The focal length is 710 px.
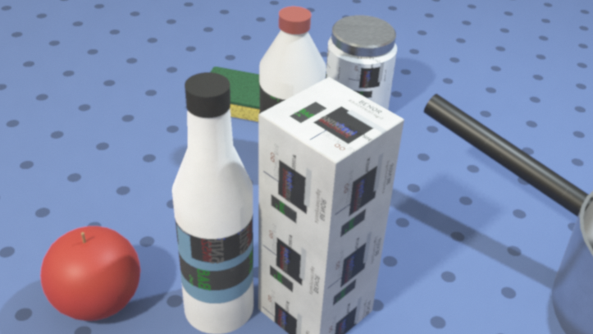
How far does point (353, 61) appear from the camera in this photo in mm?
777

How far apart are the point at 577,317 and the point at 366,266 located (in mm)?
190

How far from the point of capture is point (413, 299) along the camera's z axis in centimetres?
63.6

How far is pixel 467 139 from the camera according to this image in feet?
2.141

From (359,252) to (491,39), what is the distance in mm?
576

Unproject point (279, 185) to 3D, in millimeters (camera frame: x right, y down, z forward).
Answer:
(-12, 14, 509)

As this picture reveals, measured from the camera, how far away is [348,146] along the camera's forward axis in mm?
463

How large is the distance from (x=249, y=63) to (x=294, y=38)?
280 millimetres

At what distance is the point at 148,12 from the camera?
1026mm

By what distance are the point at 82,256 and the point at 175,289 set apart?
0.101 metres

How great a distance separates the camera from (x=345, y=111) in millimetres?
494

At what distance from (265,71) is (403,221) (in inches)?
8.06

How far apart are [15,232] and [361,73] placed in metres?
0.390

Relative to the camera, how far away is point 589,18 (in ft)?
3.522

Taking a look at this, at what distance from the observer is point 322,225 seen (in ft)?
1.613

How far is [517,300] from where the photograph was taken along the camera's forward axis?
25.17 inches

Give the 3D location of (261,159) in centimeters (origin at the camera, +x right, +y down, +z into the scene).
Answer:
(-2.5, -0.5, 51.1)

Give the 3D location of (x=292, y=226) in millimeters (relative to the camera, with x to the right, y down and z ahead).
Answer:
(-3, 44, 521)
